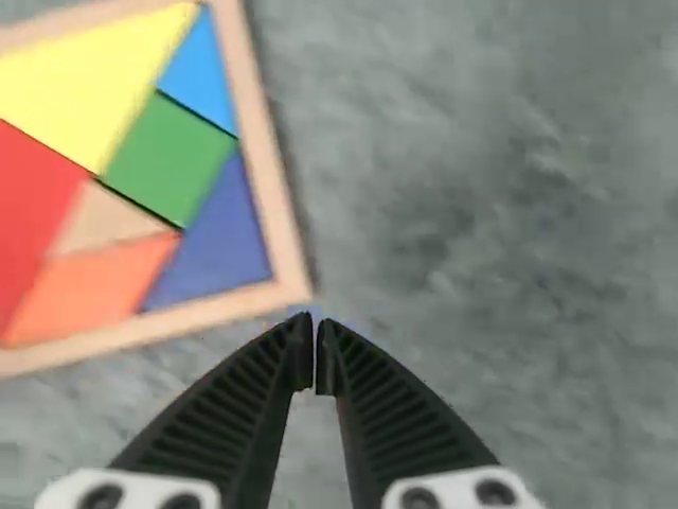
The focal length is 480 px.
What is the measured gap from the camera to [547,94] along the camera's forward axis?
0.536 feet

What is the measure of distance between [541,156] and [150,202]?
13.4 cm

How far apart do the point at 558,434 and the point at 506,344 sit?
36mm

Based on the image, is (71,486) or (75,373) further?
(75,373)

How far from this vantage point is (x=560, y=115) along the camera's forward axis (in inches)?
6.43

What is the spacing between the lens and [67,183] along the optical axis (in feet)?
0.547

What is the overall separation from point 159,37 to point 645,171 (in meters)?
0.170

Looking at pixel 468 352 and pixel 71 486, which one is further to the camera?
pixel 468 352

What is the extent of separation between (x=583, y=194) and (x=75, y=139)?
174mm

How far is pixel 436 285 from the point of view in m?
0.170

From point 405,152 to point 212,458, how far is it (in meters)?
0.120

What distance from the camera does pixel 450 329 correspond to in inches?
6.70

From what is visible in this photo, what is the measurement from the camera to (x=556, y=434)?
0.169 metres

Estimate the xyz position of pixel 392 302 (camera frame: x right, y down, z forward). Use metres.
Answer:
(0.021, 0.019, 0.171)

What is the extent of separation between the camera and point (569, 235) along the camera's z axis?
165 mm

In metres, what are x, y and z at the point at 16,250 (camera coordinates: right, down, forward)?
(-0.111, 0.001, 0.169)

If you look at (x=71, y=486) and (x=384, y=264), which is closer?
(x=71, y=486)

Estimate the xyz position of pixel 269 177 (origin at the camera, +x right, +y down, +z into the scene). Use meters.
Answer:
(-0.022, -0.024, 0.164)

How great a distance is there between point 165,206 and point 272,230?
0.123 ft

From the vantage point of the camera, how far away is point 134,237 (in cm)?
16.7

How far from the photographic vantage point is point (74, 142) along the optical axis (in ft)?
0.544
